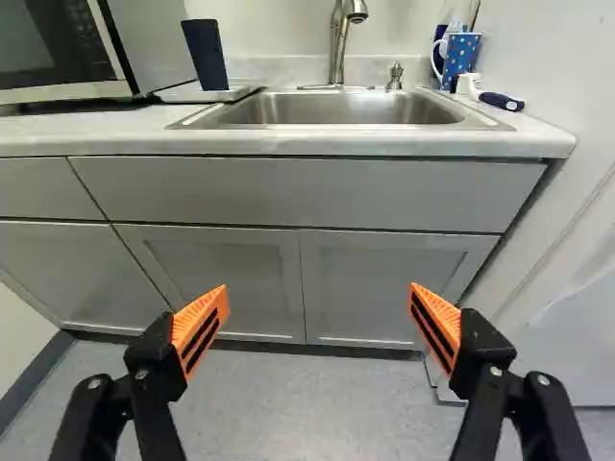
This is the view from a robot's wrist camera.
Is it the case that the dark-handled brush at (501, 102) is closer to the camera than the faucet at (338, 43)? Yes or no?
yes
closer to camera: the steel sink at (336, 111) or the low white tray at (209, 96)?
the low white tray
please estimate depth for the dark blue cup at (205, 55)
about 0.520 m
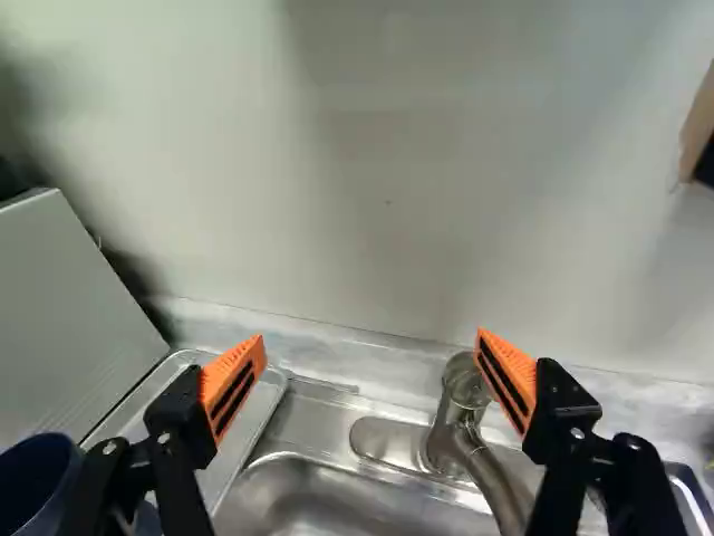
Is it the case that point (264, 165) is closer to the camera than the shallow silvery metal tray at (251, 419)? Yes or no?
yes
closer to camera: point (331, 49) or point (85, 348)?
point (331, 49)
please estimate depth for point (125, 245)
about 0.438 m
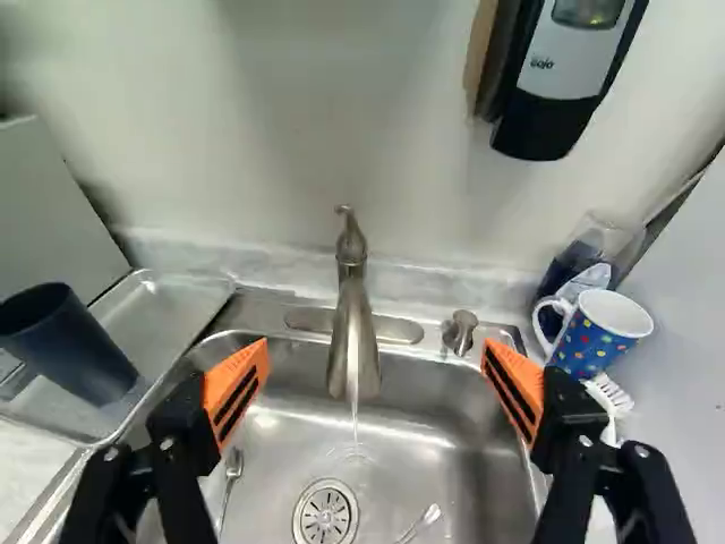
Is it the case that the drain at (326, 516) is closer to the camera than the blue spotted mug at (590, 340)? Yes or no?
no
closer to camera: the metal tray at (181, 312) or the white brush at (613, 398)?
the white brush
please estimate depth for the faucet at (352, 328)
about 0.249 m
